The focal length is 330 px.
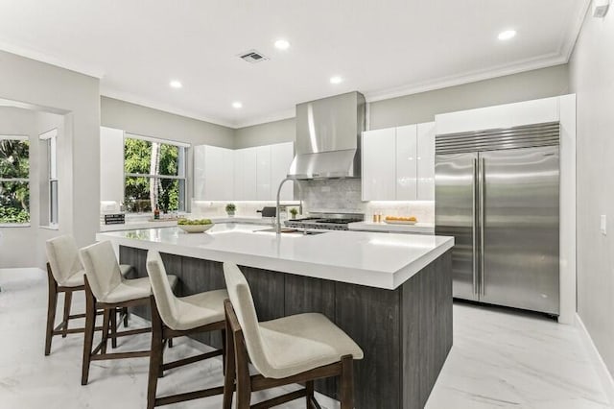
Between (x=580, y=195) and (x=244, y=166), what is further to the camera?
(x=244, y=166)

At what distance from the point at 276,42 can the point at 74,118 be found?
257 cm

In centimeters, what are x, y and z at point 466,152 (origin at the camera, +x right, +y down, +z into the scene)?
(181, -59, 380)

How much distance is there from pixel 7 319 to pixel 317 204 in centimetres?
418

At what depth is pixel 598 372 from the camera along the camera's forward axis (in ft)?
7.61

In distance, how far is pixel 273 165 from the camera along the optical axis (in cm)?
606

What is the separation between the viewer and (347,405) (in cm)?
135

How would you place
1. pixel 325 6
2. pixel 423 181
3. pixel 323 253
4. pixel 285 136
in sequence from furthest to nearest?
pixel 285 136, pixel 423 181, pixel 325 6, pixel 323 253

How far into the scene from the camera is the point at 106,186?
474cm

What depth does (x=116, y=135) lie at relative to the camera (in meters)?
4.83

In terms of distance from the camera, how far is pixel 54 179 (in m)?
5.46

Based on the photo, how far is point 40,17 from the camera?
300cm

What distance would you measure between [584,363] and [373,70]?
11.7ft

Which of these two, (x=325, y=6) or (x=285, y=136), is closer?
(x=325, y=6)

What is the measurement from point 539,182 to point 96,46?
481cm

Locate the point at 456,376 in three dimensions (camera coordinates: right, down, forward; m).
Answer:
(1.02, 1.18, 2.29)

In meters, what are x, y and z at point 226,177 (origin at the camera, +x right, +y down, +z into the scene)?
(-1.56, -0.53, 6.51)

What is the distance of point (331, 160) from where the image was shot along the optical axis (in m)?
5.05

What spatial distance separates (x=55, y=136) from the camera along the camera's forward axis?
17.0ft

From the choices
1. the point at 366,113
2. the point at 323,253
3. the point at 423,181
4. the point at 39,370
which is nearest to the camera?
the point at 323,253

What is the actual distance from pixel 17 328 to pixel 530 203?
5.13m

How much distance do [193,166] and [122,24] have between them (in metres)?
3.40

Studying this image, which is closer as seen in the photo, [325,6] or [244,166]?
[325,6]
